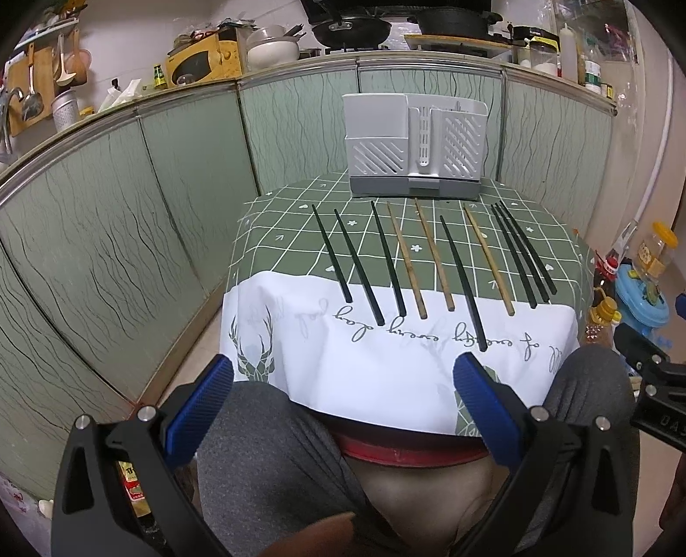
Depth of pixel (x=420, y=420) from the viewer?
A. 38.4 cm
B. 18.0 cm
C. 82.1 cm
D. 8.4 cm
B. 18.0 cm

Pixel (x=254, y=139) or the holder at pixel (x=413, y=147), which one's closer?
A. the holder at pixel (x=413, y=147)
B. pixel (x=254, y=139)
A. the holder at pixel (x=413, y=147)

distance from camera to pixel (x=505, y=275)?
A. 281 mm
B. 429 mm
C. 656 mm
A. 281 mm

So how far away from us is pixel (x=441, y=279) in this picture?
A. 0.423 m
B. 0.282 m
B. 0.282 m

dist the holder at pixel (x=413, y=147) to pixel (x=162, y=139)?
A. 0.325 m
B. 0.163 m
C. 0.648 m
C. 0.648 m

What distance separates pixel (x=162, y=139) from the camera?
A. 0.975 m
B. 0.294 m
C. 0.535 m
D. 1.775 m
C. 0.535 m

